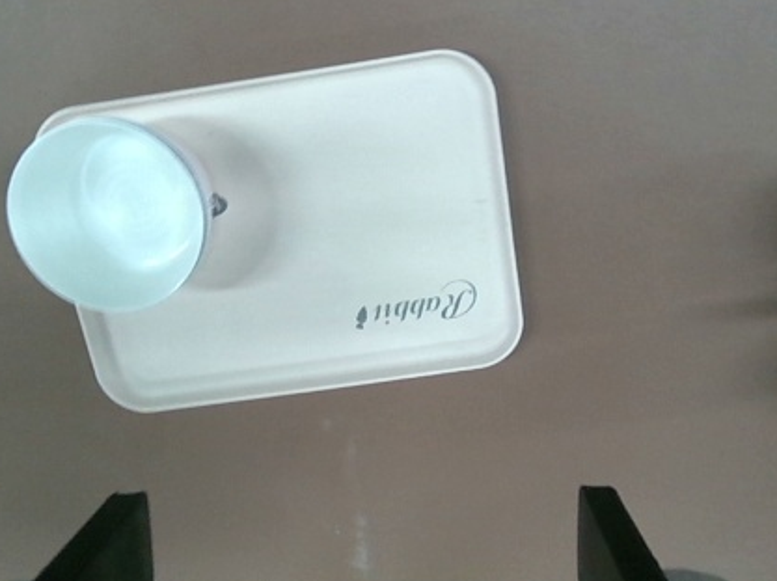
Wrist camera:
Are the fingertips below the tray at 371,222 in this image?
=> Yes.
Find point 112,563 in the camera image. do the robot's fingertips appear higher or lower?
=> In the camera image, the robot's fingertips appear higher than point 112,563.
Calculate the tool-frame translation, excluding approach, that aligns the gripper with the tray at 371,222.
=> Shift 19 millimetres left and 38 millimetres up.
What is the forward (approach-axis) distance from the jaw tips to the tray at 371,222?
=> Roughly 336 millimetres ahead of the tips.
